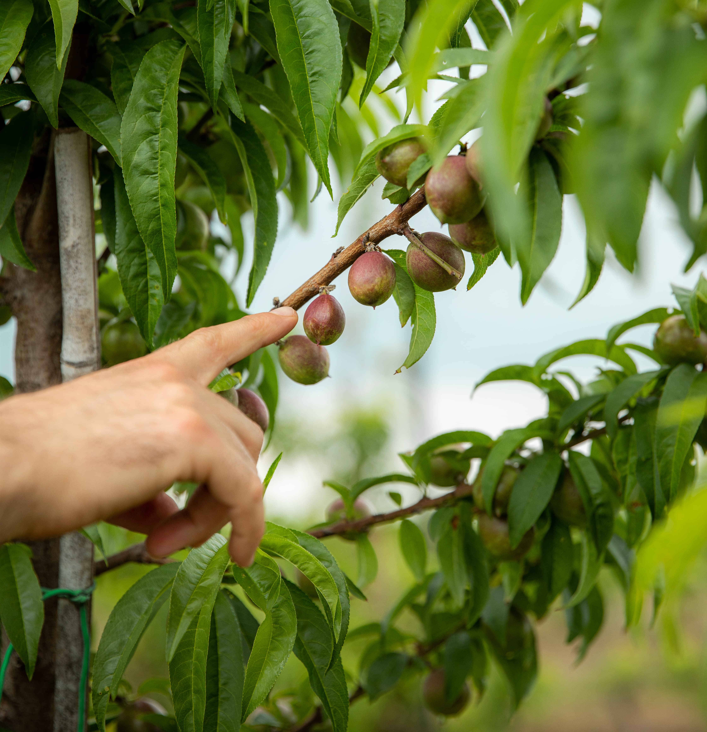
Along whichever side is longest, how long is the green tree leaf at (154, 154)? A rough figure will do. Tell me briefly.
Approximately 12 cm.

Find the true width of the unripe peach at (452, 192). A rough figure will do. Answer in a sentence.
I'd say 3 cm.

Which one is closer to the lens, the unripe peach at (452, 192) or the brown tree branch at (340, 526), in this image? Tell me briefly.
The unripe peach, I think.

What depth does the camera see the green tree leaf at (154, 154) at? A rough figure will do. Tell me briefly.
50 cm from the camera.

